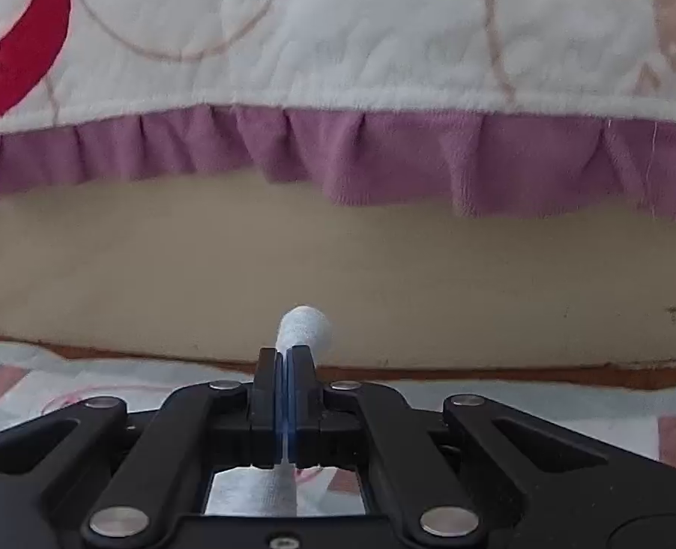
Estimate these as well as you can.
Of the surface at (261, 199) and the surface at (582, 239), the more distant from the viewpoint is the surface at (261, 199).
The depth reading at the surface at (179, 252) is 406 mm.
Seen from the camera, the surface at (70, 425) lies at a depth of 79 mm.
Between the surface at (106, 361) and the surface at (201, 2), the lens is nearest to the surface at (201, 2).
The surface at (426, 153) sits 258 mm from the camera.
